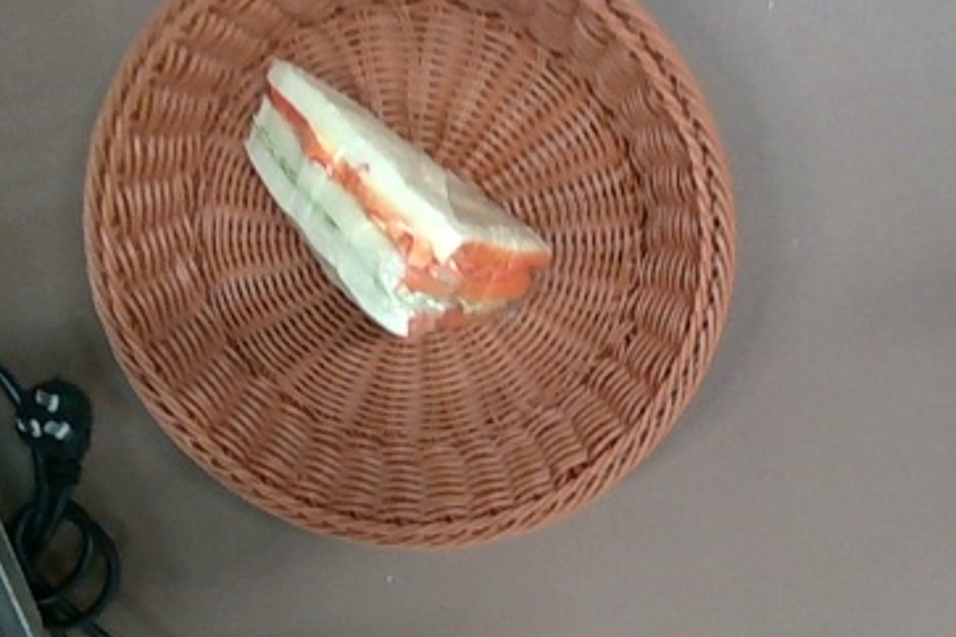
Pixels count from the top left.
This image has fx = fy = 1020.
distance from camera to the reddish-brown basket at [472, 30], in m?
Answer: 0.465 metres
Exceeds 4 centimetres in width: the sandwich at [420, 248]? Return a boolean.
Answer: true
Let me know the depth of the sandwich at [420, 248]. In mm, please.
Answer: 436 millimetres
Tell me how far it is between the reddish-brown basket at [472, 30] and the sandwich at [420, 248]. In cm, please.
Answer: 11.0 centimetres
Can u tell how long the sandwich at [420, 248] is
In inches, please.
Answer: 5.6 inches
